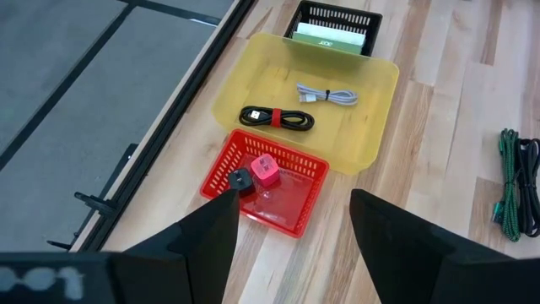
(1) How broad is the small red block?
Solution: 1.5 in
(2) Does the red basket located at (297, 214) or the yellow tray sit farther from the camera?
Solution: The yellow tray
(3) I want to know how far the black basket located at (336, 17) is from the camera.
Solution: 20.6 in
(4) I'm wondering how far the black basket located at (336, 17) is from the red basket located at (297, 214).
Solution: 15.0 in
